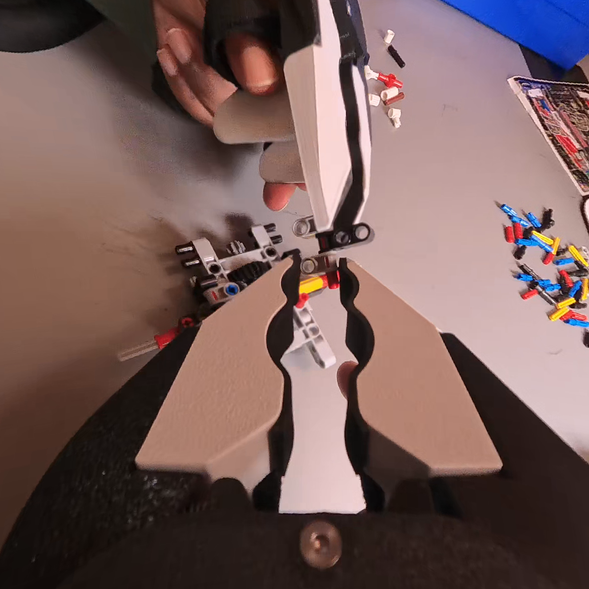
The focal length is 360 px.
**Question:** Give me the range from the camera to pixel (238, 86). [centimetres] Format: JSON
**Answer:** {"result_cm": 16}

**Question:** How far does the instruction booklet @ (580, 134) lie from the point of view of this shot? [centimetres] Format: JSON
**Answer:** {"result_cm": 41}

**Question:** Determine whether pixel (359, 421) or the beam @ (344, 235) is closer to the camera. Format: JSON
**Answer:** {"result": "pixel (359, 421)"}

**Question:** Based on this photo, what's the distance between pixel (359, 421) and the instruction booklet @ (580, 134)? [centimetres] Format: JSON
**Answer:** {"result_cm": 53}

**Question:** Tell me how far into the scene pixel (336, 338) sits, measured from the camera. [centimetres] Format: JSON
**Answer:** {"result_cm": 21}

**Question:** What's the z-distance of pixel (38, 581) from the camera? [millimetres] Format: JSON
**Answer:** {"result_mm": 52}

